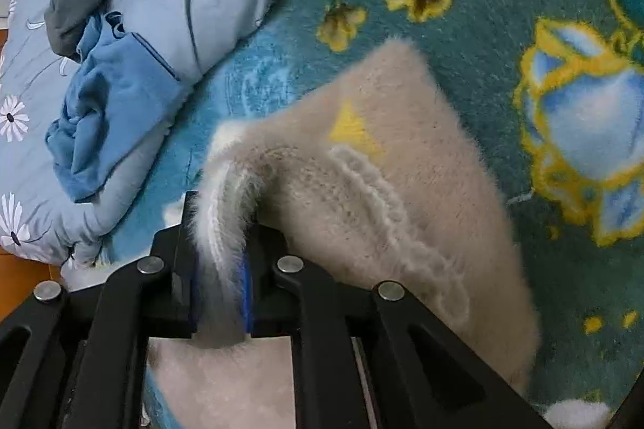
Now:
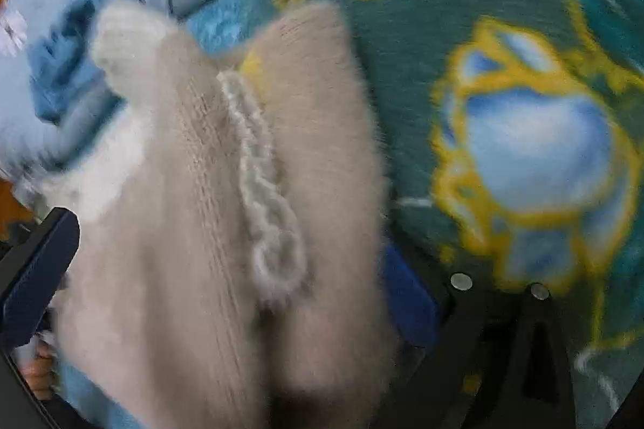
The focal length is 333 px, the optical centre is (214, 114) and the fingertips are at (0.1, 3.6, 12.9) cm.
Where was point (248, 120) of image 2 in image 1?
[378, 191]
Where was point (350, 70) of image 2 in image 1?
[444, 105]
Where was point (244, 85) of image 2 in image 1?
[357, 155]
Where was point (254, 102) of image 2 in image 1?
[375, 169]
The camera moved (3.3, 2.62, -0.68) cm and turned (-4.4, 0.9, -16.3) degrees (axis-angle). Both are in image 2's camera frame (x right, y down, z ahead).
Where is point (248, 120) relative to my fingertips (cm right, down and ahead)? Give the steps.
In image 1: (378, 191)
Lens distortion: too large to triangulate
Depth by eye ≈ 11.3 cm
Right of the camera = (x − centre x) × depth / focal length = (248 − 214) × 11.3 / 333 = 1.2 cm
Down from the camera = (y − centre y) × depth / focal length = (120 − 114) × 11.3 / 333 = 0.2 cm
From the fingertips = (right, down, depth) − fingertips = (1.2, 0.2, 11.3) − (0.1, 3.6, 12.9) = (1.1, -3.4, -1.6) cm
Between the fingers? no
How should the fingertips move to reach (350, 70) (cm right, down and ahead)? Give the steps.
In image 1: (444, 105)
Lens distortion: too large to triangulate
Depth by eye ≈ 11.0 cm
Right of the camera ≈ 4.8 cm
Down from the camera ≈ -1.6 cm
From the fingertips = (right, down, depth) − fingertips = (4.8, -1.6, 11.0) − (0.1, 3.6, 12.9) = (4.7, -5.2, -1.9) cm
Between the fingers? no
